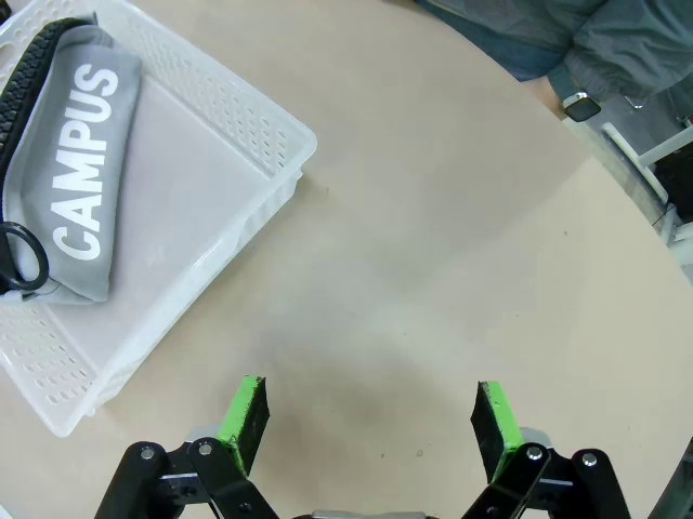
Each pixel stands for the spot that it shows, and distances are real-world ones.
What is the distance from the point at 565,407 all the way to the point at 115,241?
1.200 ft

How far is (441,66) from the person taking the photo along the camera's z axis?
306mm

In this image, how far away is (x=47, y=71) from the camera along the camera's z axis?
187 millimetres

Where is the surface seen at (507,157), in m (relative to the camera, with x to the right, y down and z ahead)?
(0.133, -0.091, 0.298)

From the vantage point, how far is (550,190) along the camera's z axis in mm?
299

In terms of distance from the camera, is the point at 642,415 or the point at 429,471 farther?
the point at 642,415

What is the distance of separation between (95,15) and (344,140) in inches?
9.70

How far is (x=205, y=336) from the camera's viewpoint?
0.24 metres

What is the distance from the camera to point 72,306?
233 mm

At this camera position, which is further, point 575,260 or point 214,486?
point 575,260

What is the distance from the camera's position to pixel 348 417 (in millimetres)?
247

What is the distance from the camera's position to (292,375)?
247 millimetres

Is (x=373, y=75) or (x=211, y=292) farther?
(x=373, y=75)

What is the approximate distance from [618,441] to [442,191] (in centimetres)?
27.8

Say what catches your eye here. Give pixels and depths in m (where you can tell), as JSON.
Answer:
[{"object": "basket", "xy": [277, 161]}, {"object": "pouch", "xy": [86, 184], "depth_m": 0.225}]

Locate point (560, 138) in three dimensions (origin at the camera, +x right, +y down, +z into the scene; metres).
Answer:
(0.197, -0.118, 0.312)

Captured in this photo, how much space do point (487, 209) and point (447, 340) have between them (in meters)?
0.10

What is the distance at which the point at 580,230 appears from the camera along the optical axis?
29.7 centimetres
